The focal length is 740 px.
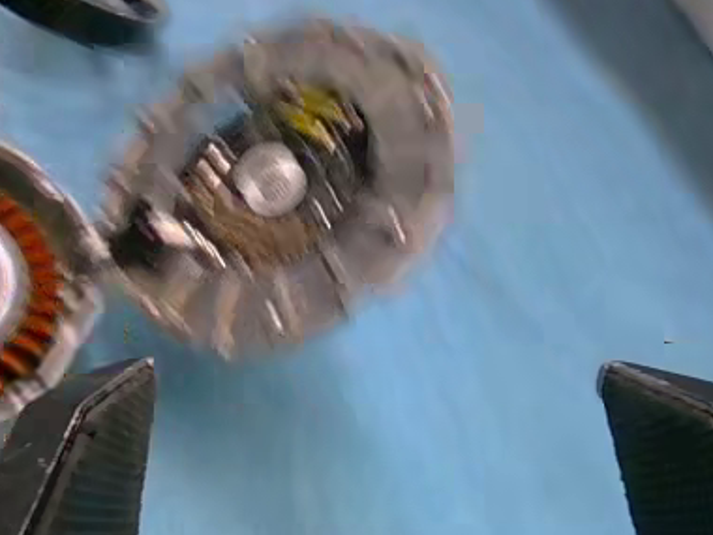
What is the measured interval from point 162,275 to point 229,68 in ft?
0.180

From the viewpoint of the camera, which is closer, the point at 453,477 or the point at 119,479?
the point at 119,479

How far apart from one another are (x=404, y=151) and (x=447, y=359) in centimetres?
10.4

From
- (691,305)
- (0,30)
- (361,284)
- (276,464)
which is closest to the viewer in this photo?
(361,284)

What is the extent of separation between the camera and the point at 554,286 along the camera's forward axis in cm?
30.8

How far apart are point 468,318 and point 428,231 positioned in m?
0.115

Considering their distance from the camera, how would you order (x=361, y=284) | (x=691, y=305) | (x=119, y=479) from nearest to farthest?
1. (x=119, y=479)
2. (x=361, y=284)
3. (x=691, y=305)

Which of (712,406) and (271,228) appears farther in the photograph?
(271,228)

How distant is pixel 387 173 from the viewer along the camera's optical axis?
0.170 m

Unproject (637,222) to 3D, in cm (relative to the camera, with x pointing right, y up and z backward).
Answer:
(13.7, 2.1, -37.4)

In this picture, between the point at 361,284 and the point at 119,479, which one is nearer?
the point at 119,479

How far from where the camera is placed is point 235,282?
170mm

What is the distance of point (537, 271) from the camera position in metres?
0.310

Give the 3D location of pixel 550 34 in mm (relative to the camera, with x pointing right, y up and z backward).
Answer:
(122, 147, -487)

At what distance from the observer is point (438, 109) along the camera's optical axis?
0.166 meters

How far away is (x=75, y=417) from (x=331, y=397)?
14.8 centimetres

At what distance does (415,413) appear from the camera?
23.1 centimetres

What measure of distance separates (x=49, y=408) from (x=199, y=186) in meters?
0.104

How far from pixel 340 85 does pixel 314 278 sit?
0.047 metres

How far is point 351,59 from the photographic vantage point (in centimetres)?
17.5

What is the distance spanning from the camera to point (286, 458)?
20.0 cm

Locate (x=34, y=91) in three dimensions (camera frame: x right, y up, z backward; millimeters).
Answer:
(-110, 61, -248)

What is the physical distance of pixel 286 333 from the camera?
0.540 ft
